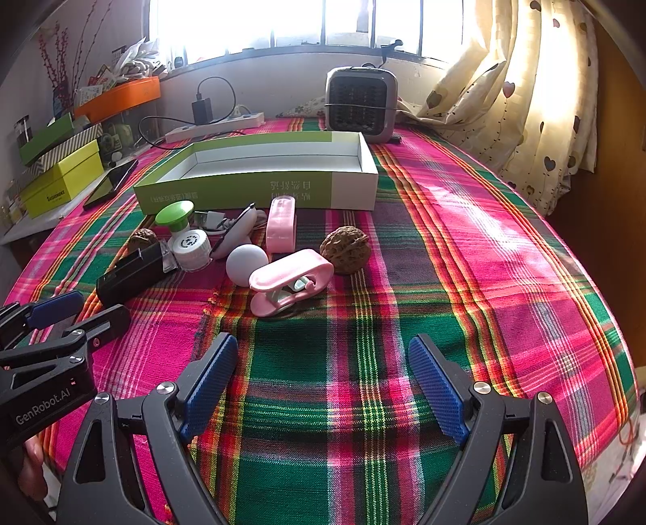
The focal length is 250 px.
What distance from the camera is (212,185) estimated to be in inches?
7.57

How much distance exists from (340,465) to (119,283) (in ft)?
0.545

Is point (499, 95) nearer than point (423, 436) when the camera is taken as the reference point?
No

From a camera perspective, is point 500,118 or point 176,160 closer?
point 176,160

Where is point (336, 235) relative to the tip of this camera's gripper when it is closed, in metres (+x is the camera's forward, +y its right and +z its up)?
(0.014, 0.008, 0.057)

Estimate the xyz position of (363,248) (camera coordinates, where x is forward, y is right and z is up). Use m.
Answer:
(0.143, 0.025, 0.013)

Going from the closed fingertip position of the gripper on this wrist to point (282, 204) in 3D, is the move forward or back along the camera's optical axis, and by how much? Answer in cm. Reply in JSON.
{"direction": "forward", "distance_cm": 4.3}

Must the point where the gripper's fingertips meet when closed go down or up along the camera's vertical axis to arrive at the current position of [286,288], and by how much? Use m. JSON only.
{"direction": "up", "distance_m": 0.027}

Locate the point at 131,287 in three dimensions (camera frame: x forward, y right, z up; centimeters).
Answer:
(13.3, -12.9, -1.1)

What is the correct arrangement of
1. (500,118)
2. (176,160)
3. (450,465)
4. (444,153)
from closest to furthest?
1. (450,465)
2. (176,160)
3. (444,153)
4. (500,118)

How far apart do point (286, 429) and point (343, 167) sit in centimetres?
26.9

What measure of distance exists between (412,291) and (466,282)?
0.044 m

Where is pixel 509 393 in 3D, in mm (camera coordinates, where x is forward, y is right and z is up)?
(92, 101, -65)

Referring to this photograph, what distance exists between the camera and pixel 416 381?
4.10 inches

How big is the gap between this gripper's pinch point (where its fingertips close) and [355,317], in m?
0.021

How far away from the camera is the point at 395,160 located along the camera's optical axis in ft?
1.020

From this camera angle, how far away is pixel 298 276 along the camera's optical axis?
4.87 inches

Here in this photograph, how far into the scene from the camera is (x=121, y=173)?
315 millimetres

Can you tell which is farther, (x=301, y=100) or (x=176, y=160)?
(x=301, y=100)

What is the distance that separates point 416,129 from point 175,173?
0.547 metres

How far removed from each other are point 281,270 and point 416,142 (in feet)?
1.411

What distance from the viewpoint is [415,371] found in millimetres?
102

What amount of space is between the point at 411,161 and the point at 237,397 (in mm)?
346

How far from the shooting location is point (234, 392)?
0.328 feet

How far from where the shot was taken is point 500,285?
0.148 meters

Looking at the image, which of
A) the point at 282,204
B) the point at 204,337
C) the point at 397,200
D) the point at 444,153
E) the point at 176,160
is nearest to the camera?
the point at 204,337

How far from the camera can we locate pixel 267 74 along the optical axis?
20.42 inches
